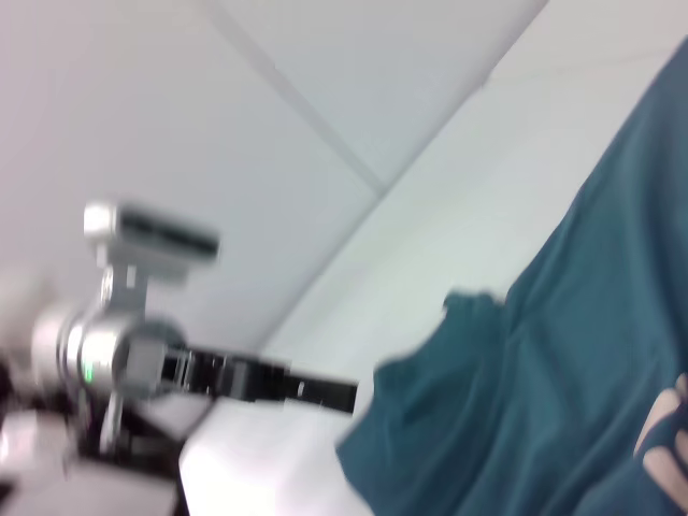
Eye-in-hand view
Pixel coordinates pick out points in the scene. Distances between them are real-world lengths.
I'm wondering how far point (534,435) is from point (401,475). Answer in a sentence. Answer: Point (534,435) lies at a distance from point (401,475) of about 9.4 cm.
depth from camera for point (562,375)
Answer in a sentence. Answer: The depth of point (562,375) is 38.7 cm.
Find the distance between point (191,296) and the camera. Answer in a sentence. Answer: The distance between the lens and point (191,296) is 83.6 cm.
